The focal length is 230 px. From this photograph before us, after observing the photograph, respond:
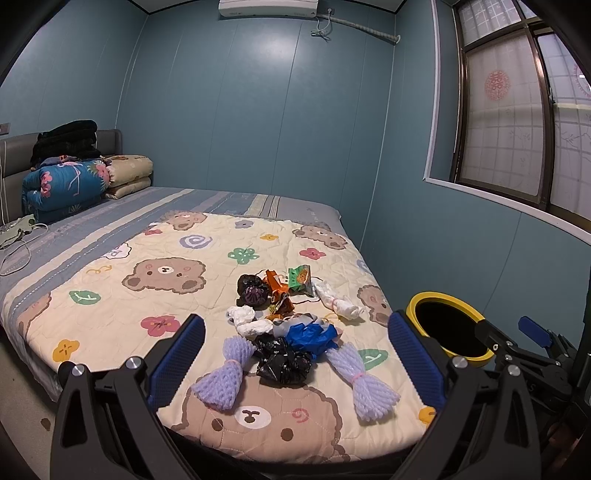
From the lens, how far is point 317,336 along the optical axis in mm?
340

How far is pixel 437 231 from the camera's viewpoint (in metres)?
0.884

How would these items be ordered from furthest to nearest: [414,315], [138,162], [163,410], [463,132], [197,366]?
[138,162], [463,132], [414,315], [197,366], [163,410]

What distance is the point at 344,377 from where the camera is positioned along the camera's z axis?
0.301m

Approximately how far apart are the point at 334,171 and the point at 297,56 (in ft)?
3.656

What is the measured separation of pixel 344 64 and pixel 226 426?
2232mm

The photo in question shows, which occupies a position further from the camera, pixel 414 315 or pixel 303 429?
pixel 414 315

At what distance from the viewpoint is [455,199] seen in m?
0.756

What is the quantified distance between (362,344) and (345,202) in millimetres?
1646

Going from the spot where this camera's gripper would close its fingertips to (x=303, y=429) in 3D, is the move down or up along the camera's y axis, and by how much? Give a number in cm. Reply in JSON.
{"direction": "down", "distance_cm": 18.8}

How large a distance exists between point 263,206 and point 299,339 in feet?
4.052

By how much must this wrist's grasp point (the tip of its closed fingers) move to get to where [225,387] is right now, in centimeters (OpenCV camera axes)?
(-8.9, 14.0, 11.2)

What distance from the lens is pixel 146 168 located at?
1.644 meters

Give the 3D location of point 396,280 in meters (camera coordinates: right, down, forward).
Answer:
(0.594, 0.168, 1.232)

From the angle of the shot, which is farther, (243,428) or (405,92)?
(405,92)

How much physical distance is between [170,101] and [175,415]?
234.3 centimetres

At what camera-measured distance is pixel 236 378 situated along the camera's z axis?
261 millimetres

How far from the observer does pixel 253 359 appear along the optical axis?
0.335 m

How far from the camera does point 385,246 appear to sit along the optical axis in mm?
1492

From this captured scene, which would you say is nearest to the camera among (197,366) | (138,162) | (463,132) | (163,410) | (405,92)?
(163,410)

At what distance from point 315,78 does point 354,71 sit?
0.350m

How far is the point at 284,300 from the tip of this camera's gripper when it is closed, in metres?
0.351

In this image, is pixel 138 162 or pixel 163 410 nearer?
pixel 163 410

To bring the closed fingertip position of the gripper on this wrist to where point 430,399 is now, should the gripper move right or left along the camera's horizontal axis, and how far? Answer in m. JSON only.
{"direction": "right", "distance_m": 0.053}

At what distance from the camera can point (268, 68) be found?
1460 millimetres

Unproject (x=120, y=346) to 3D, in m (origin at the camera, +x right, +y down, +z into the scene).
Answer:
(-0.297, 0.162, 0.275)

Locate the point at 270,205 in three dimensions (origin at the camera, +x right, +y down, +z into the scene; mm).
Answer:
(-171, -318, 1539)
